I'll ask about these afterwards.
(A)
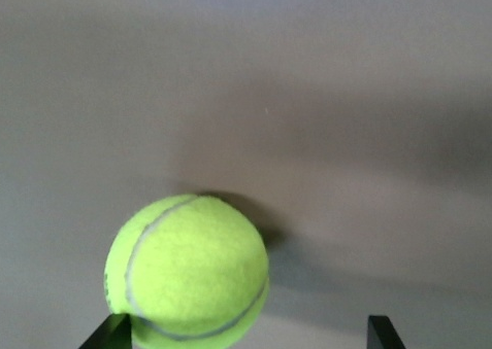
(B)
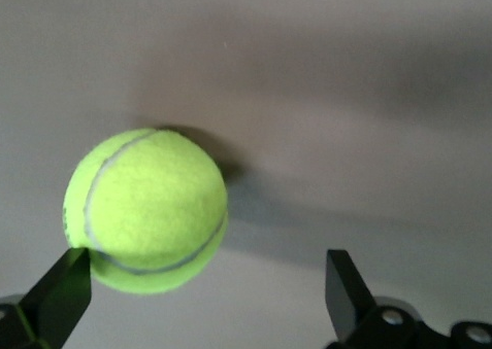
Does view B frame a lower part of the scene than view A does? yes
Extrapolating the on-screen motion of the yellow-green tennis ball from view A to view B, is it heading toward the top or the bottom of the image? the top
